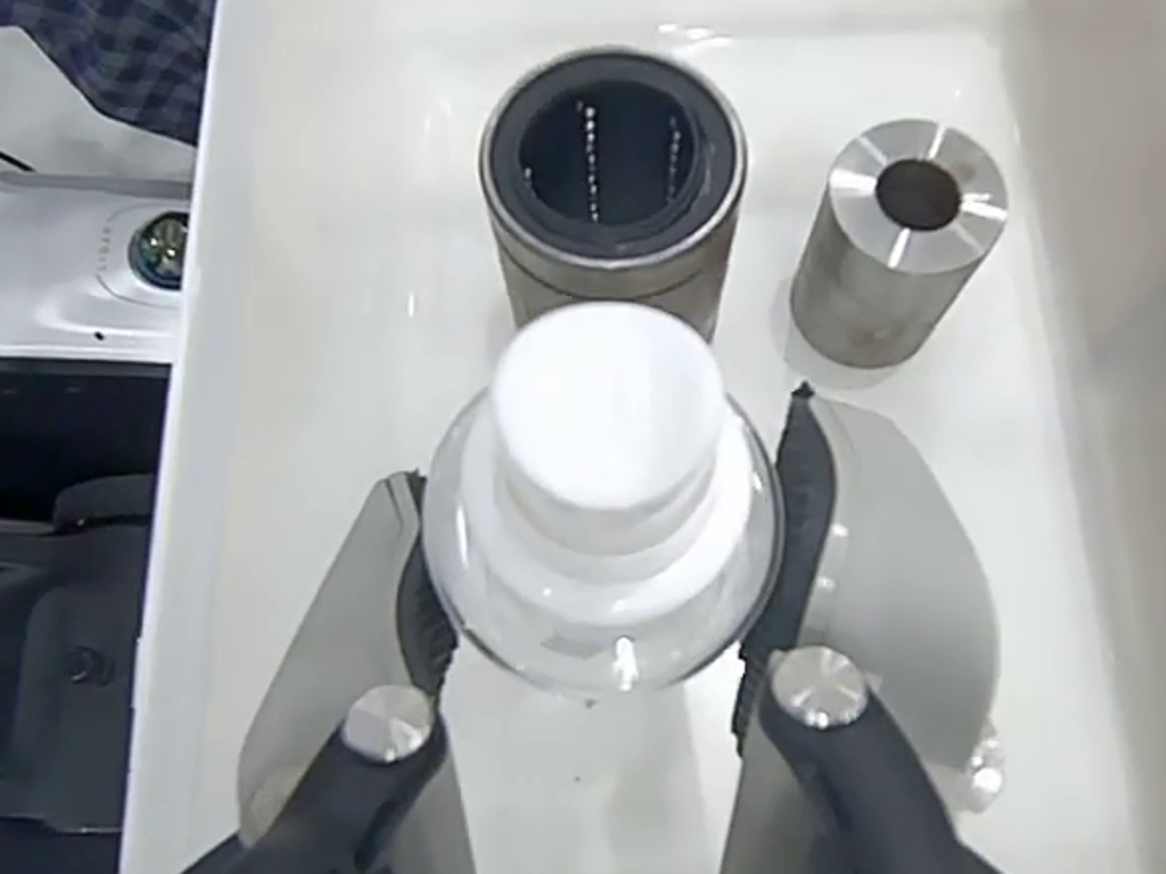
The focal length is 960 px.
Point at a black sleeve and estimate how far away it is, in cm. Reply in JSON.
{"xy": [612, 187], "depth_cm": 21.2}
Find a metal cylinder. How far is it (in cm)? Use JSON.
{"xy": [898, 247], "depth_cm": 19.7}
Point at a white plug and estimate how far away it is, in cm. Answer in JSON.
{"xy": [608, 445], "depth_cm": 8.6}
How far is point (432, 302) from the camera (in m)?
0.251
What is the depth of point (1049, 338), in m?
0.245
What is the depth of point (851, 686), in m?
0.090
